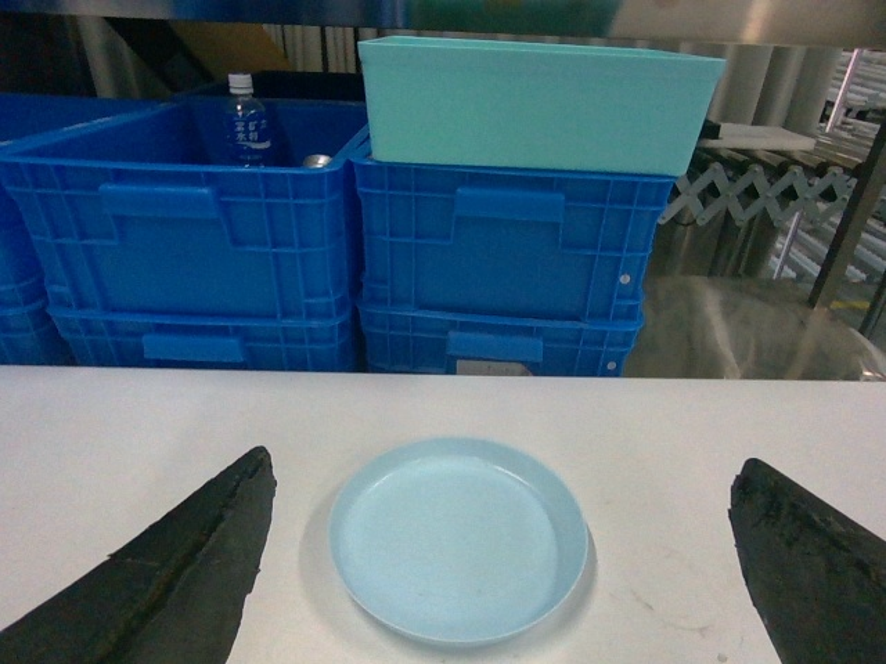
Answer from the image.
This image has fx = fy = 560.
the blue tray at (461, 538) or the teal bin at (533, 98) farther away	The teal bin
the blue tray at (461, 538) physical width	7 inches
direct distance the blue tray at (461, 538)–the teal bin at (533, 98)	15 inches
